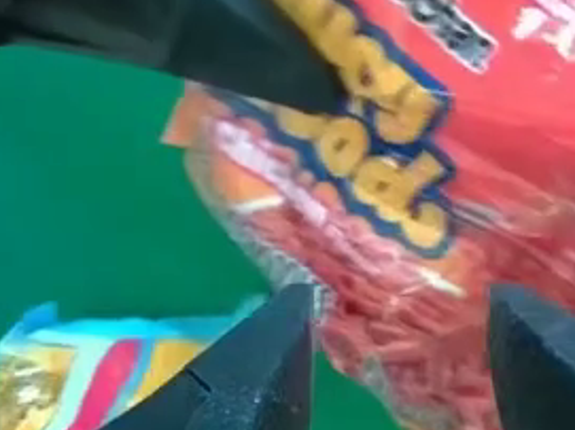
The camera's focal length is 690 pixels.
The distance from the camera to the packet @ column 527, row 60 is 118 millimetres.
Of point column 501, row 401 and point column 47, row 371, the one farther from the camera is point column 47, row 371.
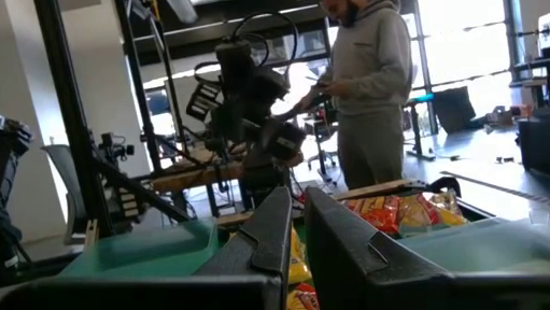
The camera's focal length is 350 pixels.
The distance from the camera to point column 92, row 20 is 4072 millimetres.
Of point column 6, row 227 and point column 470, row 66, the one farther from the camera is point column 470, row 66.
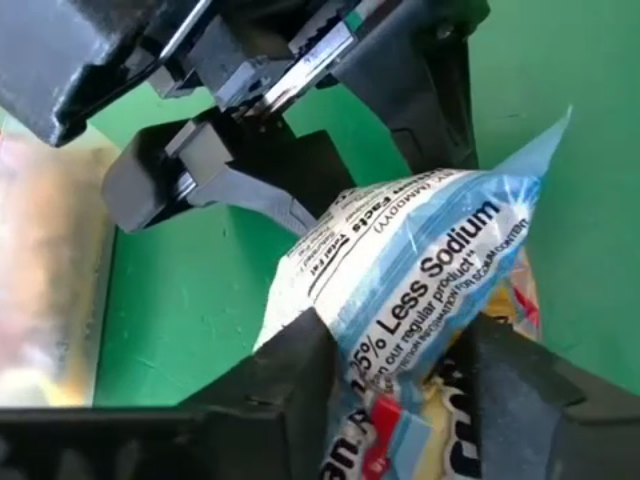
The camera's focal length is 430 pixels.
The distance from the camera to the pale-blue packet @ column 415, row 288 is 83 millimetres.
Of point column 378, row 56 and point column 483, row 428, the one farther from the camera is point column 378, row 56.
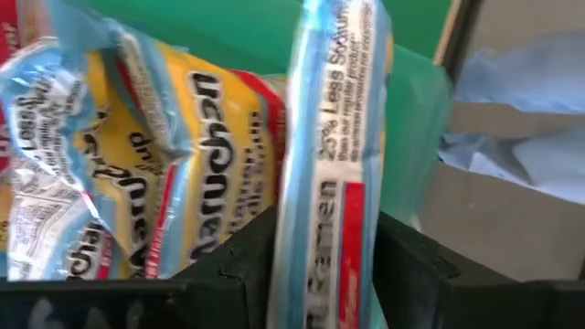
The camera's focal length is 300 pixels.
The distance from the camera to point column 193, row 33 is 183 millimetres.
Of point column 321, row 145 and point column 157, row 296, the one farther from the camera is point column 321, row 145.
